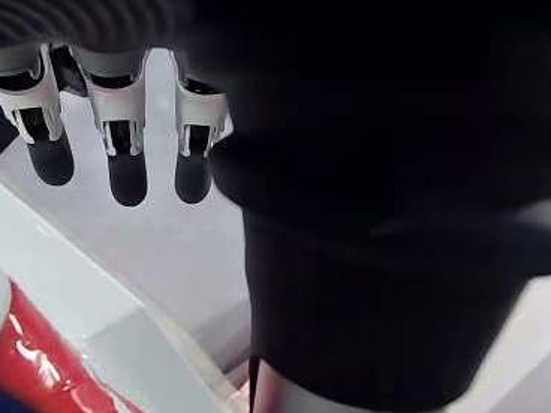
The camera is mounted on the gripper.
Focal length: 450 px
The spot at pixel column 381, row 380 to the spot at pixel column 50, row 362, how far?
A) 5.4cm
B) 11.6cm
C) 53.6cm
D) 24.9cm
A)
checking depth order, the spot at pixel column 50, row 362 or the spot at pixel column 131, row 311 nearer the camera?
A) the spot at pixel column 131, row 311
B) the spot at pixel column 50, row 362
B)
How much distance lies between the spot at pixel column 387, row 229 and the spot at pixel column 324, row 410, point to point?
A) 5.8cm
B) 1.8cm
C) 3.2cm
C)
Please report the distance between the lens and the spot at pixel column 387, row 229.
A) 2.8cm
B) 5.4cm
B)
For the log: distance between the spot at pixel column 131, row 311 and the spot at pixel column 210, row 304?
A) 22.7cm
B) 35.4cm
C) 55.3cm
A)
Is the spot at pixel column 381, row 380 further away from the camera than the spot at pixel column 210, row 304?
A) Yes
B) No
B)
